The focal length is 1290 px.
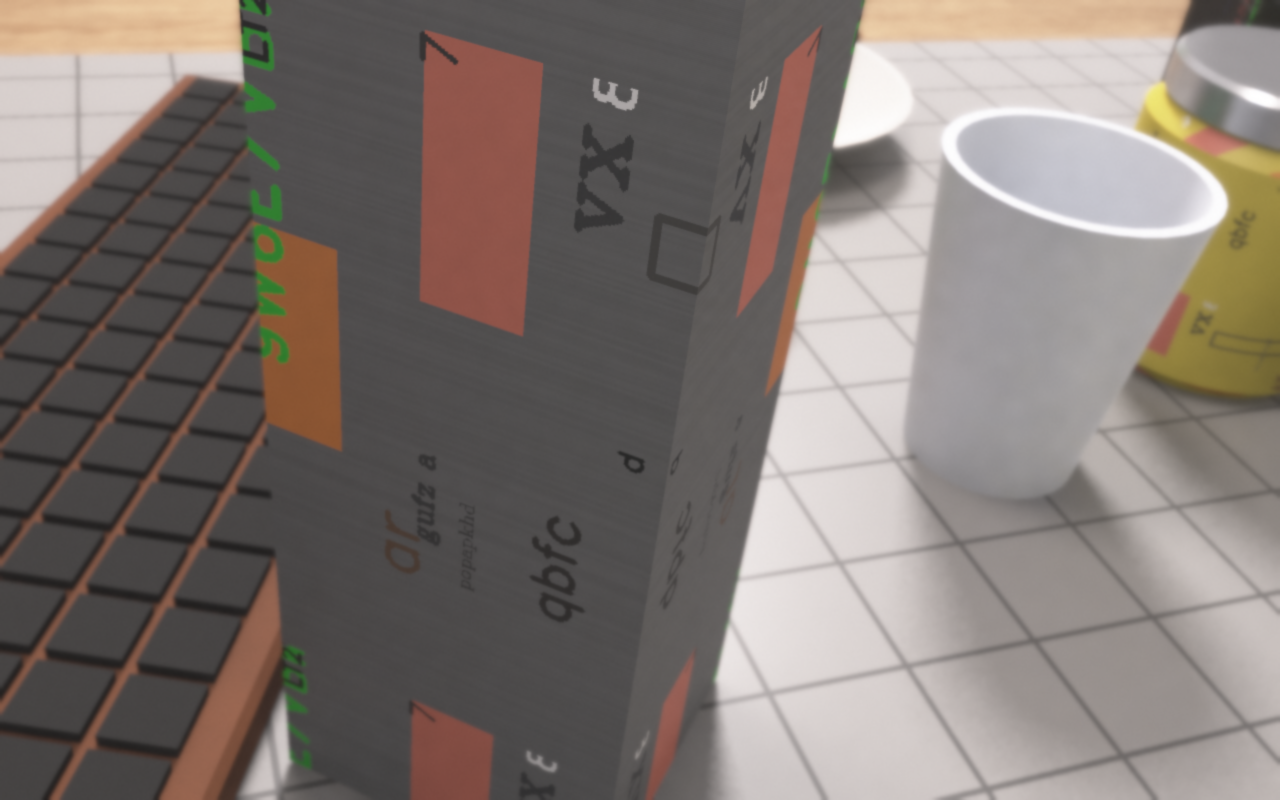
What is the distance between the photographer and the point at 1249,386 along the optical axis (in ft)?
1.35

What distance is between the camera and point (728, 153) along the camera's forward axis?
15.9cm

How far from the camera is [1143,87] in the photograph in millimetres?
653

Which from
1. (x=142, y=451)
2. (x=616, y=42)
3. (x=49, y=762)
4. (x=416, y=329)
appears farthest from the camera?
(x=142, y=451)

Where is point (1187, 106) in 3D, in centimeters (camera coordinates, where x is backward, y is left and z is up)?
(-38.9, -16.5, 8.9)

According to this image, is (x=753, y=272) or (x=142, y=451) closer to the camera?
(x=753, y=272)

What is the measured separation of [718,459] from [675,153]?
71 mm

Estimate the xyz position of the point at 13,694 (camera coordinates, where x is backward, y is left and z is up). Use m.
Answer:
(-0.251, 0.122, -0.057)

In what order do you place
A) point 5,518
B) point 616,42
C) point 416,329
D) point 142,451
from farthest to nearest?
point 142,451 > point 5,518 > point 416,329 > point 616,42

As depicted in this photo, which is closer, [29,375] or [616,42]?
[616,42]

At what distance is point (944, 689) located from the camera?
0.996 feet

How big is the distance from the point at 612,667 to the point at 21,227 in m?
0.31

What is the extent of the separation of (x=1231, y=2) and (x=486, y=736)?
39.8cm

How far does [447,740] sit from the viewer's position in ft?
0.79

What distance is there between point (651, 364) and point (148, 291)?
0.24 meters

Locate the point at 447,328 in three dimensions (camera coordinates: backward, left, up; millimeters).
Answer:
(-188, 28, 10)

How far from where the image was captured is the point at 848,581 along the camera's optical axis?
33.0 cm

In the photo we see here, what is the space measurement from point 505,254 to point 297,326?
4.3 cm

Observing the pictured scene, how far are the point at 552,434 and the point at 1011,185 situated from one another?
0.739 feet

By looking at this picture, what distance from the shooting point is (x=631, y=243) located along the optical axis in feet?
0.55

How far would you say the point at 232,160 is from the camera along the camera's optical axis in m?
0.44

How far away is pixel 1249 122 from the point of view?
1.226 ft
